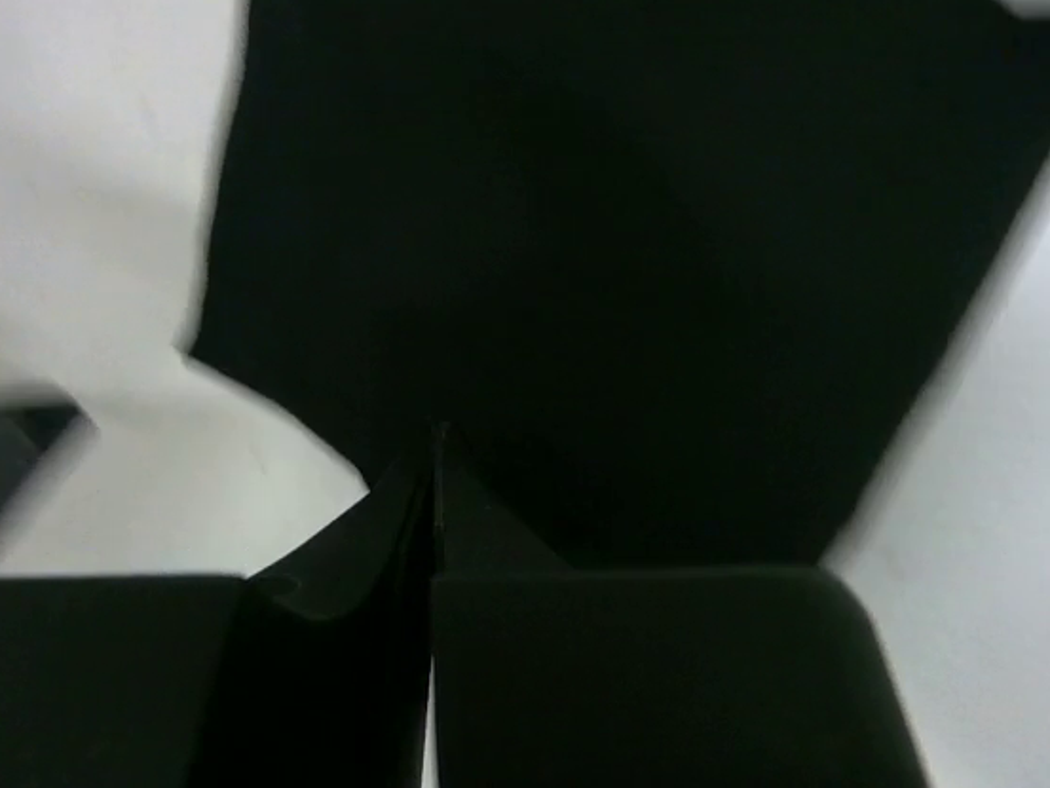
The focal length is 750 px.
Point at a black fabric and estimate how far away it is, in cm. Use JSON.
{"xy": [616, 181], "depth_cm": 18.8}
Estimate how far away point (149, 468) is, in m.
0.295
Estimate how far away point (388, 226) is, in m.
0.219
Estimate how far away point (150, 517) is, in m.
0.297
